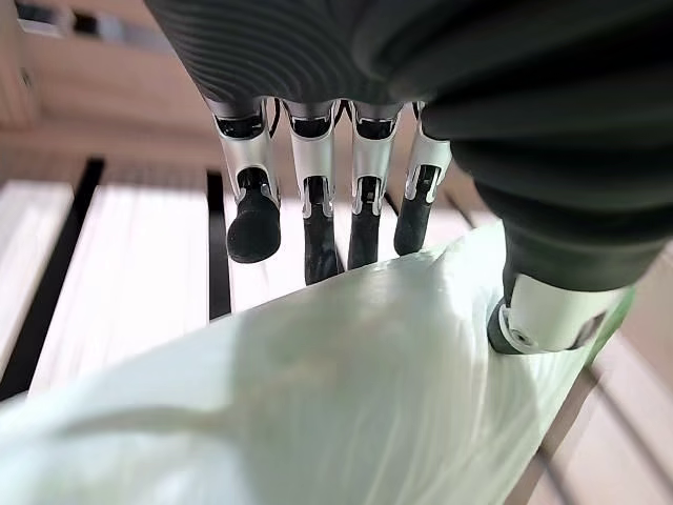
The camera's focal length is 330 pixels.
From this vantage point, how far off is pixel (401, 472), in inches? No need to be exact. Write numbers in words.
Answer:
Five inches
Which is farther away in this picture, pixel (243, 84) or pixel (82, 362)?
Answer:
Pixel (82, 362)
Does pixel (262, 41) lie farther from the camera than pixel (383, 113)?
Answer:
No
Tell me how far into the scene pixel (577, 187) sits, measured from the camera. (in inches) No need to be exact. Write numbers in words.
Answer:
Two inches
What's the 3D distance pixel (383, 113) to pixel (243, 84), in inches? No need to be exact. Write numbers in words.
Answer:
Two inches
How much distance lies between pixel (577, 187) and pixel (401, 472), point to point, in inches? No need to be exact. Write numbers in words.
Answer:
Five inches
